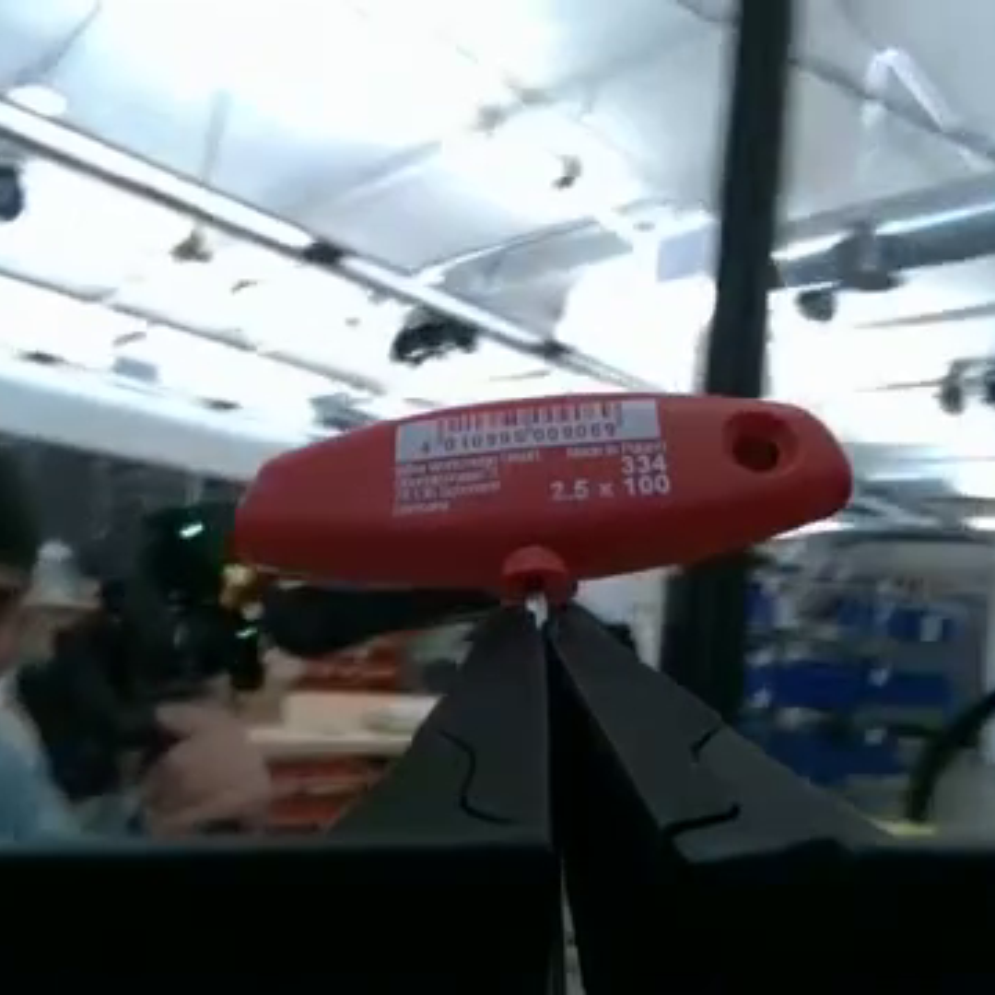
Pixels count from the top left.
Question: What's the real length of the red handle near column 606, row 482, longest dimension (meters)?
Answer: It's 0.075 meters long.

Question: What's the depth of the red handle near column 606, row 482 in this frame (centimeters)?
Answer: About 10.8 centimeters from the camera.

